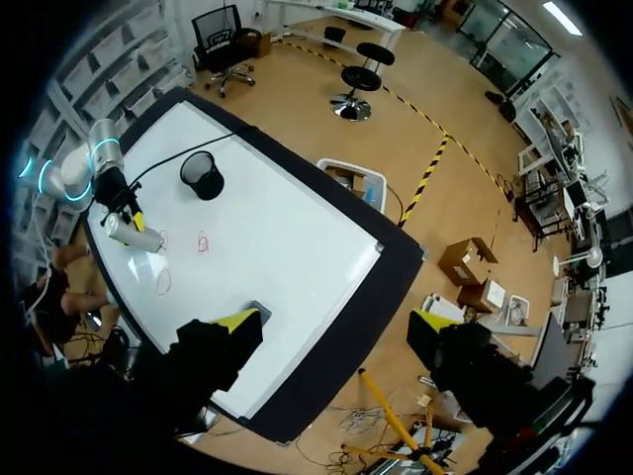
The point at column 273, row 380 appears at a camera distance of 38.5cm.
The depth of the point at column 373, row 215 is 52.0cm.
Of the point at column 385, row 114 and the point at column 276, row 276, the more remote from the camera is the point at column 385, row 114.
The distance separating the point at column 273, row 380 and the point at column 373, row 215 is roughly 47.4cm.
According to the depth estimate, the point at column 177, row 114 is 49.2cm from the camera.
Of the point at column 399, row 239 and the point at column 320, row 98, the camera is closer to the point at column 399, row 239.
